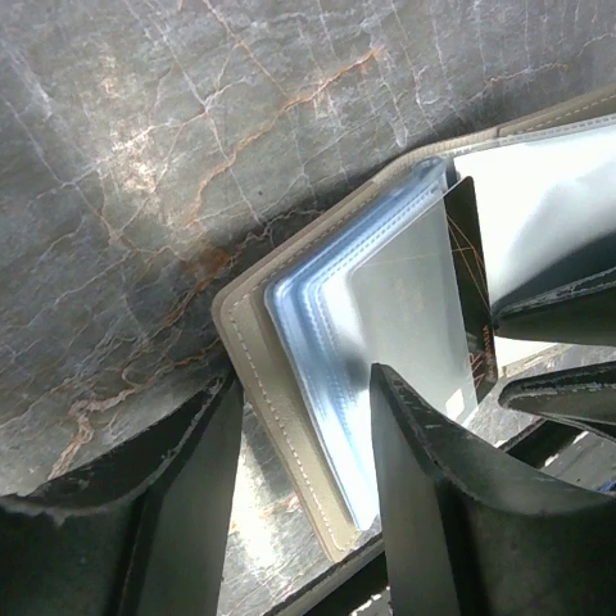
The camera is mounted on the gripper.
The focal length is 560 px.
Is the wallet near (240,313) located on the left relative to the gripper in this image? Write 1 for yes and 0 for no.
1
